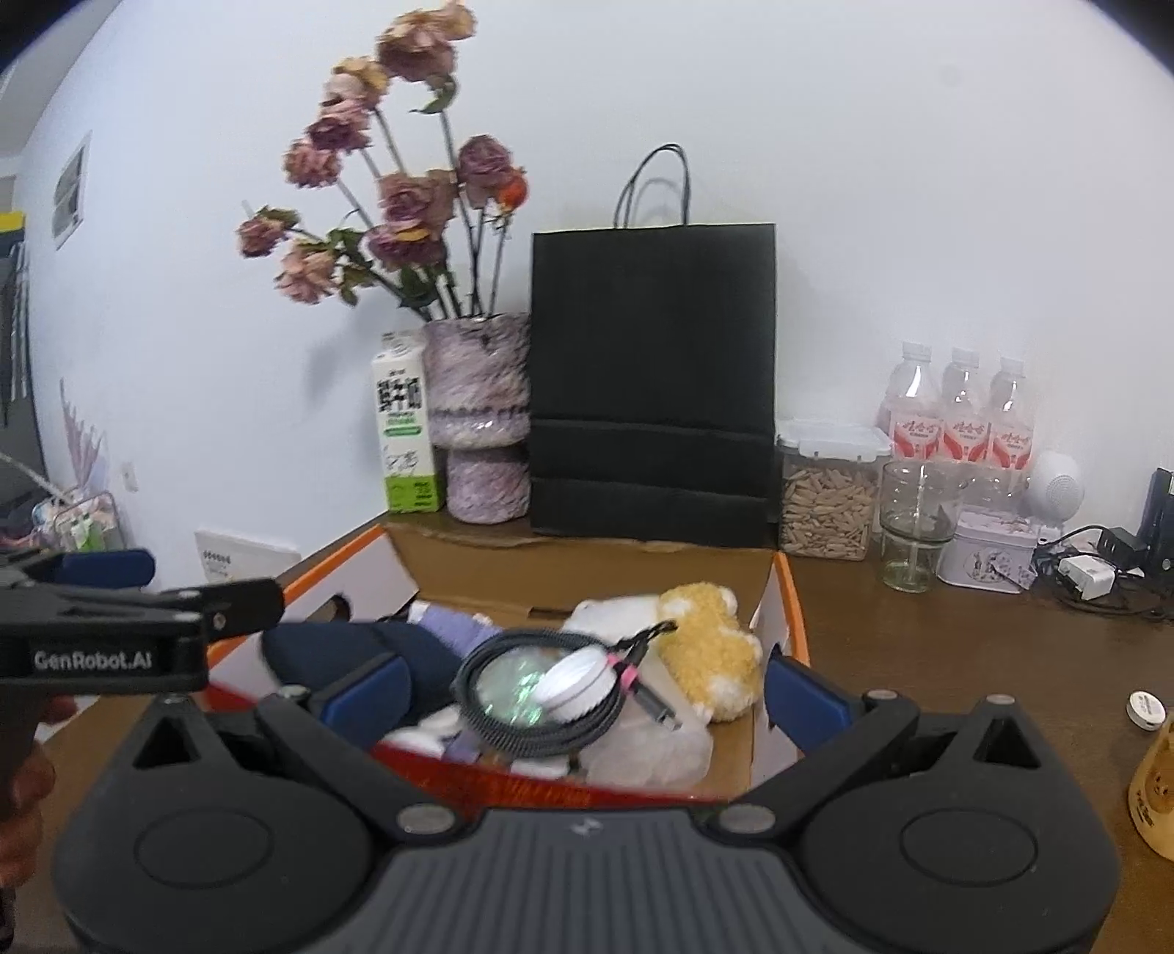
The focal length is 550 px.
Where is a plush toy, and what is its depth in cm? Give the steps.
Location: (711, 657)
Endpoints: (670, 672), (745, 632)
Span in pixels = √((745 − 670)² + (672 − 632)²) = 85 px
Real span ≈ 5.0 cm
Depth = focal length × real span ÷ span in pixels = 550 × 5.0 ÷ 85 = 32.4 cm
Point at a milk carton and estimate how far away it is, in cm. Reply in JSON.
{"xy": [401, 398], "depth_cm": 63.4}
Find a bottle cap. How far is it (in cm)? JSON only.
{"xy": [915, 352], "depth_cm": 47.4}
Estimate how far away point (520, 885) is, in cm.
4.5
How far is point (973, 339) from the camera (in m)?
0.472
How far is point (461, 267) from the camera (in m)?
0.557
